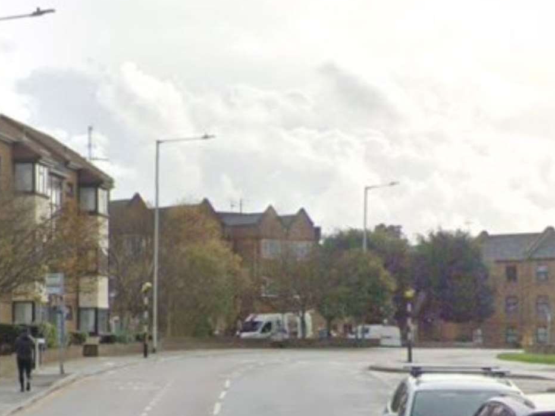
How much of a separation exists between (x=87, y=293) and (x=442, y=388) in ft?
166

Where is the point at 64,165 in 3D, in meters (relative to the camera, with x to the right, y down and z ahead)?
(-10.44, -2.09, 68.95)

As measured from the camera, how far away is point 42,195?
6288 centimetres

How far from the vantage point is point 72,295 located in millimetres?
66859

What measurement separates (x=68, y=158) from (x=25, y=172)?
8.35m

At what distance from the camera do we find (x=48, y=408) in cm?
3205

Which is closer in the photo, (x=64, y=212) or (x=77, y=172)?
(x=64, y=212)

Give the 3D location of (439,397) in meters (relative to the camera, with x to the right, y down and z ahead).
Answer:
(1.85, 2.17, 16.27)

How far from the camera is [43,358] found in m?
51.4

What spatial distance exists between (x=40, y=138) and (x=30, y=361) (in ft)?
122

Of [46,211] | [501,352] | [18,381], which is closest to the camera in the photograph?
[18,381]

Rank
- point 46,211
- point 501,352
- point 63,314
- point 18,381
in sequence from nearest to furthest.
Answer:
point 18,381, point 63,314, point 46,211, point 501,352

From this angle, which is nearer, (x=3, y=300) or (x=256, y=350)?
(x=3, y=300)

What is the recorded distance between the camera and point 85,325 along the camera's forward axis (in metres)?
73.8

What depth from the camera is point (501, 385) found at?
1682cm

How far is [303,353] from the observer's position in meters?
71.9

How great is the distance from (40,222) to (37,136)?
2602 centimetres

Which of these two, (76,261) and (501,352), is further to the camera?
(501,352)

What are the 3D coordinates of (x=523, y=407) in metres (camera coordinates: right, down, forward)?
(1.82, 1.48, 10.50)

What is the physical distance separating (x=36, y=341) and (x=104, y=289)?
30.7 metres

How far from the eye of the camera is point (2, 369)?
42751 millimetres

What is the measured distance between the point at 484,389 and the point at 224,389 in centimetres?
2240

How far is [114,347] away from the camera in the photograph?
63.5m
